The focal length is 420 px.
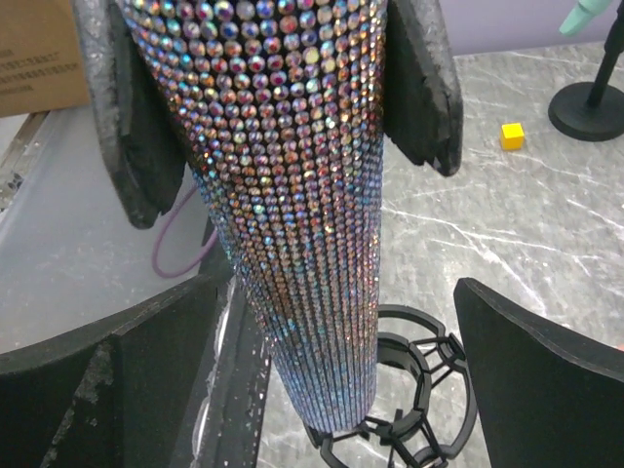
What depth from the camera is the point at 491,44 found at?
2.308 ft

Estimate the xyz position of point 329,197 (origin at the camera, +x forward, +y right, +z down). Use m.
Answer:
(0.078, 0.003, -0.007)

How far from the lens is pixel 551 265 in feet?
1.564

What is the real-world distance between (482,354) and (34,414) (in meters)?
0.101

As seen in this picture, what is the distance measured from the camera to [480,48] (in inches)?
28.05

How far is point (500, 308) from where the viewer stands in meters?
0.104

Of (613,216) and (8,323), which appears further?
(8,323)

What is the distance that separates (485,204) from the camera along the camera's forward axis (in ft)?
1.776

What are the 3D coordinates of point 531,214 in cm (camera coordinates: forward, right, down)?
(51.7, 28.1, -2.4)

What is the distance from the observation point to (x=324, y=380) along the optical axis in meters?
0.135

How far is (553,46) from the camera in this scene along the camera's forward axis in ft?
2.270

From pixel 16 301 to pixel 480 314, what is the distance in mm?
704

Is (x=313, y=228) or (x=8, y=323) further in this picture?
(x=8, y=323)

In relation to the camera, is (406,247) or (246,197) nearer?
(246,197)

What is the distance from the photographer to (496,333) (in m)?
0.102

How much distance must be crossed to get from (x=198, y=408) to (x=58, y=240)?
377 millimetres

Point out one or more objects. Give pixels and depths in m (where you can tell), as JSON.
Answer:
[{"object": "yellow cube", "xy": [512, 136], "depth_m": 0.557}, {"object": "black ring mount", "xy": [415, 389]}]

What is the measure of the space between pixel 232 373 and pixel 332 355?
0.410 meters
